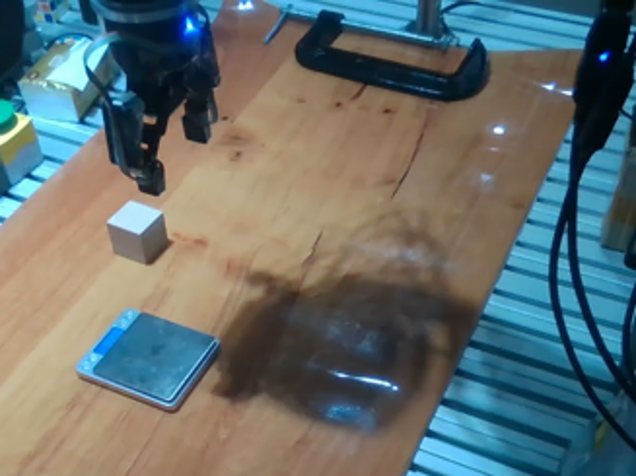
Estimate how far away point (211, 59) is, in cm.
82.0
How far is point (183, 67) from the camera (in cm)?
74.0
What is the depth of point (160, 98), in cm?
76.6
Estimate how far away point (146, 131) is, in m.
0.775
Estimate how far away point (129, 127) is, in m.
0.738
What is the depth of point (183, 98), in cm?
80.1
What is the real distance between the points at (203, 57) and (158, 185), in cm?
12.3
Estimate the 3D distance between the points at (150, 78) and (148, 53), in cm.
2.9
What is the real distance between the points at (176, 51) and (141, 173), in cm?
11.8
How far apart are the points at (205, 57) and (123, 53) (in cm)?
10.4
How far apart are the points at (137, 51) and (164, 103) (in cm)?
5.6
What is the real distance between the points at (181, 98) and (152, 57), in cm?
7.8
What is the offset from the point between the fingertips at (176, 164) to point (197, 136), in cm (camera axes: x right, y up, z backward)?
1.8, 3.1, -2.3
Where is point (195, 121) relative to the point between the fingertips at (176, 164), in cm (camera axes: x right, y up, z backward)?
1.7, 4.3, -1.0
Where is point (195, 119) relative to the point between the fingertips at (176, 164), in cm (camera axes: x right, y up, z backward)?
1.8, 4.4, -0.8
